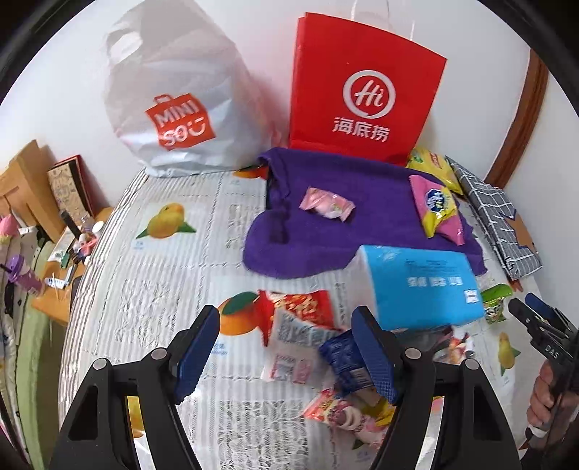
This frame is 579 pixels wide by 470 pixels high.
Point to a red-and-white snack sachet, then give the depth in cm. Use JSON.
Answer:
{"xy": [297, 325], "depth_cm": 17.7}

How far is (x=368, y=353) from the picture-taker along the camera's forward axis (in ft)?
0.278

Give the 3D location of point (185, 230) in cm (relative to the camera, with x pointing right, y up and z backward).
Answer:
(-12.9, 2.6, -26.7)

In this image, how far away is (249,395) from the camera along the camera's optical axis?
0.165 m

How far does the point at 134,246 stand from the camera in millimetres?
244

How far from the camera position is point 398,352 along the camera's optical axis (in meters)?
0.071

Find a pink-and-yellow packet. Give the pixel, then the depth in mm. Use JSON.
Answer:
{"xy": [436, 208], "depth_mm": 274}

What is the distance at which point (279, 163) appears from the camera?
0.325 meters

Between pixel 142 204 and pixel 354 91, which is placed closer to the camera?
pixel 354 91

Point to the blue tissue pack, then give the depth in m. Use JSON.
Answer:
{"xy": [416, 286], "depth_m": 0.177}

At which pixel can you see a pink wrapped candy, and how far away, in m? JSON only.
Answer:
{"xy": [328, 203], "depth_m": 0.270}

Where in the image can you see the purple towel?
(304,242)

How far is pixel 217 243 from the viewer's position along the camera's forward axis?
0.847ft

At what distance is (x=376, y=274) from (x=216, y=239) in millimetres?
185

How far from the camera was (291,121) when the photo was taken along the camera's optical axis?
0.316 m

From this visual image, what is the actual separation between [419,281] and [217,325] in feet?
0.578

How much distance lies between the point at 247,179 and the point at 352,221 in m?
0.174

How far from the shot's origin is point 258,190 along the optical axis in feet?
1.061

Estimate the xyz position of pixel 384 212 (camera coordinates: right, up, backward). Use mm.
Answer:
(154, 60, -320)

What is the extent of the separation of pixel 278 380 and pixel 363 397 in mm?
81

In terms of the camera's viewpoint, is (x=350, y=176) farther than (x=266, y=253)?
Yes

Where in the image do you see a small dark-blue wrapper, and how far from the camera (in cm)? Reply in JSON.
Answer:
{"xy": [340, 356], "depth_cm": 15.7}

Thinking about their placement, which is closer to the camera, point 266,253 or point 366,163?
point 266,253
